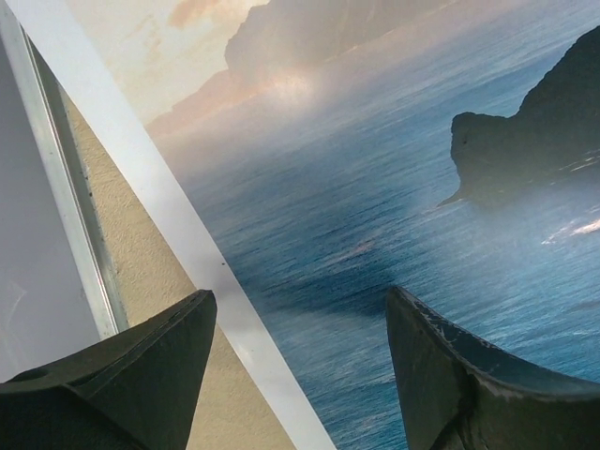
The distance between the camera and the point at (x=285, y=82) comes out to 13 centimetres.
distance from the point at (x=243, y=319) to the point at (x=554, y=244) is roughly 12 centimetres
The additional distance from the camera to the point at (x=243, y=319), beyond the point at (x=432, y=368), is 7 centimetres.
How much farther the point at (x=15, y=341) is than the point at (x=530, y=282) from the camera: 4 centimetres.
The point at (x=554, y=244) has a depth from the camera of 14 centimetres.
In camera coordinates, the point at (x=381, y=52) has a depth of 12 centimetres.
Between the point at (x=381, y=52) and the point at (x=15, y=341), the distance is 19 centimetres.
Measured point to point, the point at (x=432, y=368) and the point at (x=285, y=82) are 9 centimetres apart.
